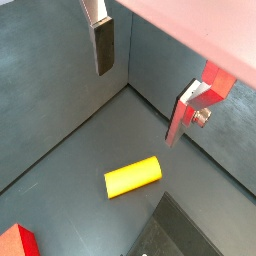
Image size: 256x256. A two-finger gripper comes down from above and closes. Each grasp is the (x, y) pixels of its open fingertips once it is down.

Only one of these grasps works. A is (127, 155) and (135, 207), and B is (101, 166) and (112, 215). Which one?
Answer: A

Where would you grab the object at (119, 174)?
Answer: [[128, 162], [137, 197]]

